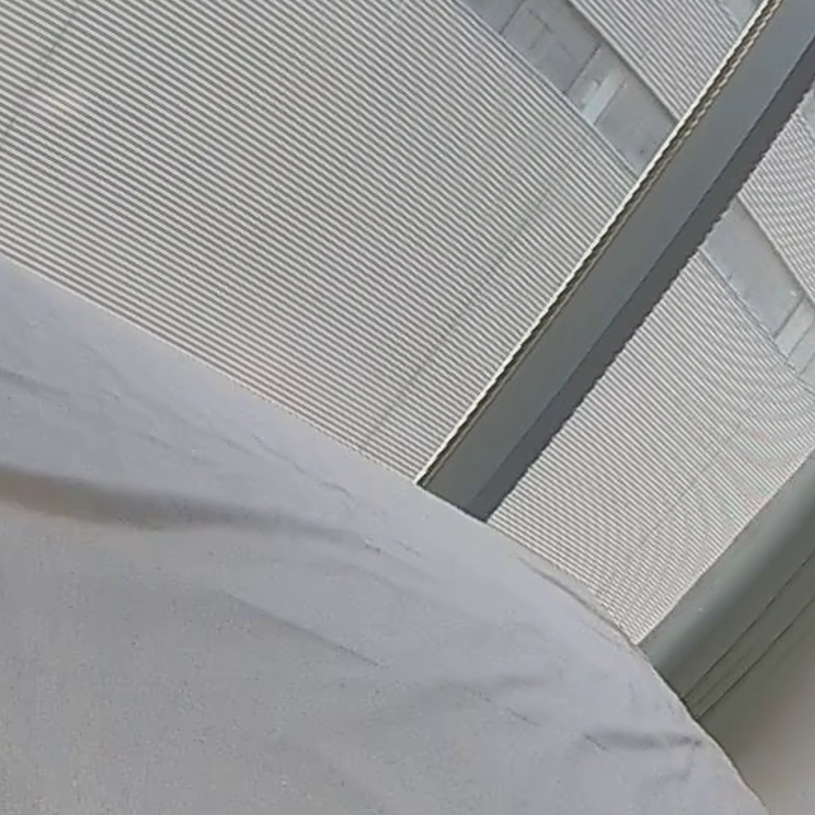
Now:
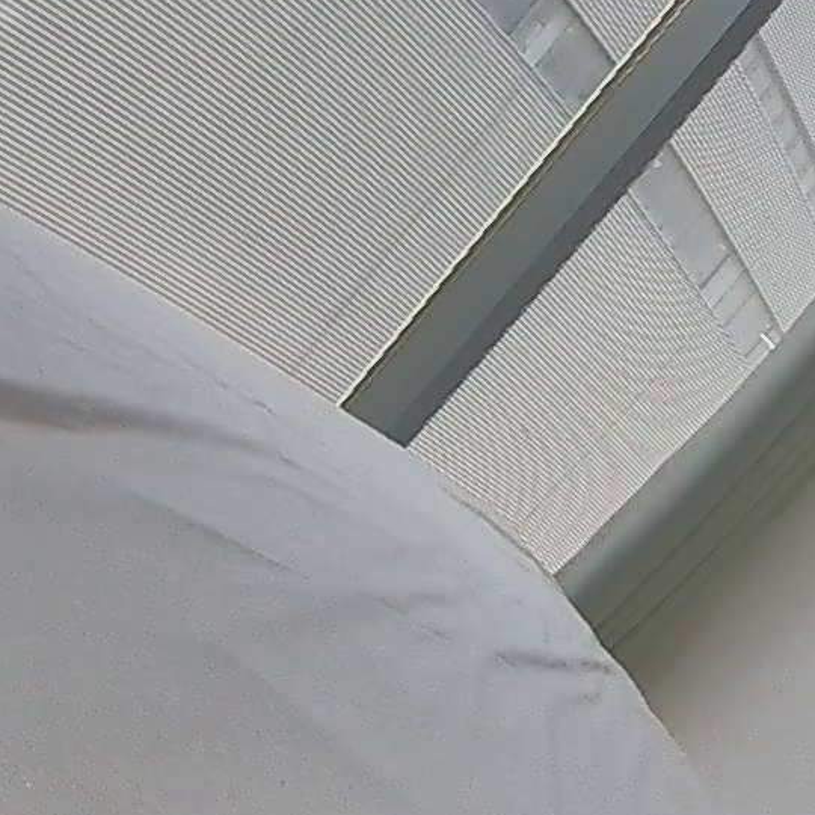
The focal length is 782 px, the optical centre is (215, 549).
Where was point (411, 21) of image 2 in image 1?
[471, 98]
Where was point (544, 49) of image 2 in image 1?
[601, 106]
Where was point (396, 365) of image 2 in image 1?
[473, 438]
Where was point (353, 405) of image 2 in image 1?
[431, 481]
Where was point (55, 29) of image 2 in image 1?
[124, 125]
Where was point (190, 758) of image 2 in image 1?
out of view
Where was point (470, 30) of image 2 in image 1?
[528, 94]
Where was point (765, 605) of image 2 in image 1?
out of view
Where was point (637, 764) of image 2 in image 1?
out of view
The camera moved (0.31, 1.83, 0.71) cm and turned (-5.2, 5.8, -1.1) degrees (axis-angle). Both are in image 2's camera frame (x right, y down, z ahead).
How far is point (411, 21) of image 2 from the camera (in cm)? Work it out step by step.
Match in image 1: (471, 98)
Lens distortion: too large to triangulate
Depth by eye ≈ 112.8 cm
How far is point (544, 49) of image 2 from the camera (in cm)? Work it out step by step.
Match in image 1: (601, 106)
Lens distortion: too large to triangulate
Depth by eye ≈ 120.7 cm
